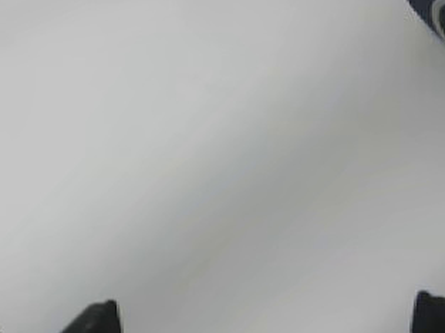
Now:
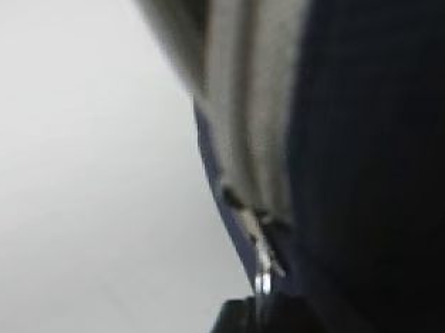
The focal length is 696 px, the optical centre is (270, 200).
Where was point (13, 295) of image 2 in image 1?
[296, 147]
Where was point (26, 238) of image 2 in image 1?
[291, 111]
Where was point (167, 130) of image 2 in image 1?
[362, 12]
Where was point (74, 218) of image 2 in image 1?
[319, 88]
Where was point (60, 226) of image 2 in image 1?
[311, 96]
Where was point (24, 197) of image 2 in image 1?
[280, 86]
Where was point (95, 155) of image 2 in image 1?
[318, 45]
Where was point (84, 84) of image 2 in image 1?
[292, 4]
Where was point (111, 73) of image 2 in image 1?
out of view
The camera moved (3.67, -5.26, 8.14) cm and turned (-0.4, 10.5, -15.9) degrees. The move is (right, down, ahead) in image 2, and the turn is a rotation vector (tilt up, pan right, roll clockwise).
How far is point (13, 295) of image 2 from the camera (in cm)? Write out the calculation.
In image 1: (296, 147)
Lens distortion: small
Without the rotation = (296, 147) rotated by (0.4, -10.5, 15.9) degrees = (184, 133)
Parallax in x = 184 - 13 = 171 px
Pixels from centre = 184 - 270 = -86 px
Depth = (focal length · move right - pixels from centre · move ahead) / parallax = (696 · 3.67 - (-86) · 8.14) / 171 = (2554.32 - (-700.04)) / 171 = 3254.36 / 171 = 19.0 cm
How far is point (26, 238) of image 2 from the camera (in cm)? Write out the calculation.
In image 1: (291, 111)
Lens distortion: small
Without the rotation = (291, 111) rotated by (0.4, -10.5, 15.9) degrees = (189, 97)
Parallax in x = 189 - 26 = 163 px
Pixels from centre = 189 - 270 = -81 px
Depth = (focal length · move right - pixels from centre · move ahead) / parallax = (696 · 3.67 - (-81) · 8.14) / 163 = (2554.32 - (-659.34)) / 163 = 3213.66 / 163 = 19.7 cm
